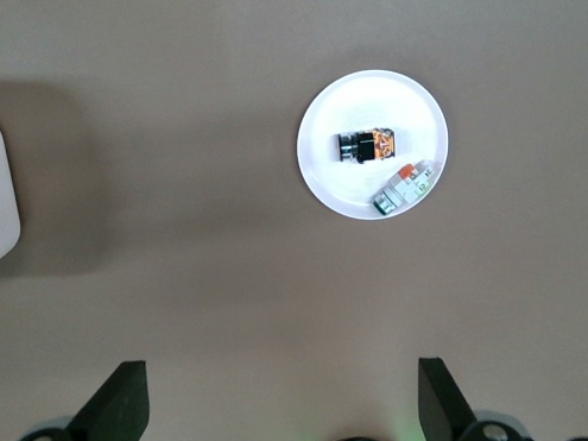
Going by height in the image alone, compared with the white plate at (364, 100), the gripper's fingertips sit lower.
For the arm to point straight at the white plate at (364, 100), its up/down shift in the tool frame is 13.4 centimetres up.
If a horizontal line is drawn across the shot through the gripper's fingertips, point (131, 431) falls below it.
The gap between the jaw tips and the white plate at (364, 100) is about 43.8 centimetres.
